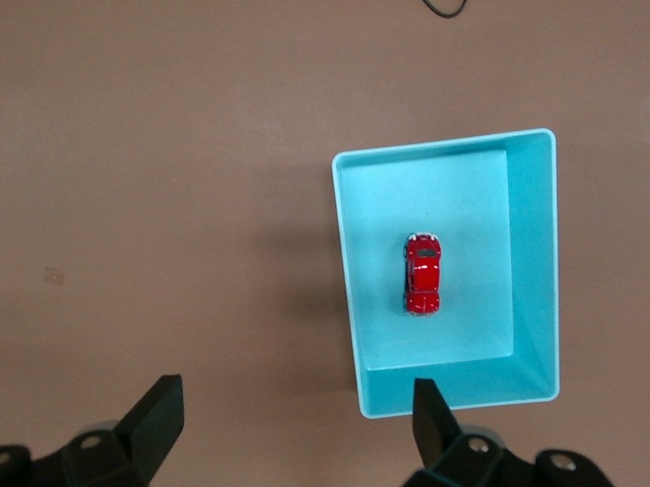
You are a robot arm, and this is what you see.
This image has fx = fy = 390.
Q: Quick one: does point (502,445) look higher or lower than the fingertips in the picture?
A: Lower.
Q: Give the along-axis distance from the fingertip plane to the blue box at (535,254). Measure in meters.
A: About 0.318 m.
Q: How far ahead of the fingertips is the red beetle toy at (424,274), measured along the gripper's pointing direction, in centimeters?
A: About 34.9 cm.
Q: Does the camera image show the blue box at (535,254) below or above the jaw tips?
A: Above.
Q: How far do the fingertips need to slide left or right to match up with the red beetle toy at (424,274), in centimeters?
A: Right 14.0 cm.
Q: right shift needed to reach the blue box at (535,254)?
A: Yes.
